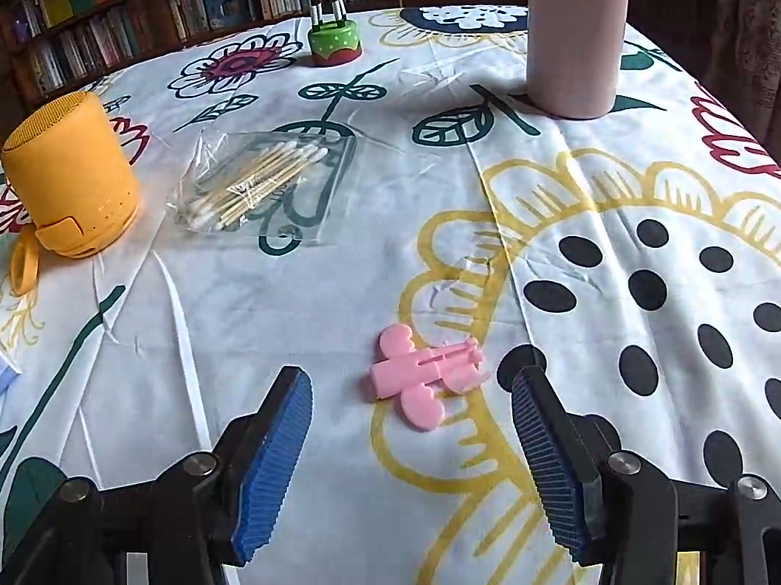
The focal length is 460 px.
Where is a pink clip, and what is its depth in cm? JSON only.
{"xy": [410, 368], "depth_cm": 15.2}
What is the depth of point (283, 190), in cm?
23.6
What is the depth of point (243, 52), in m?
0.438
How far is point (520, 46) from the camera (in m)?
0.368
